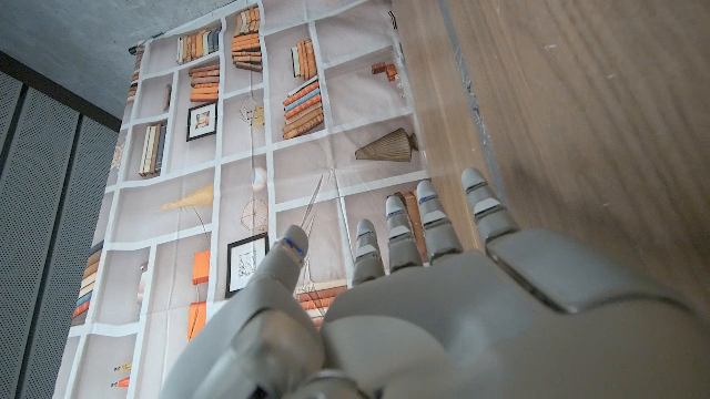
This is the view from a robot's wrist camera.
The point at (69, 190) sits 45.2 inches from the camera.
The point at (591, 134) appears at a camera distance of 4.7 inches.
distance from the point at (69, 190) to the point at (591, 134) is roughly 69.0 inches
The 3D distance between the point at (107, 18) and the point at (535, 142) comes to 58.3 inches.
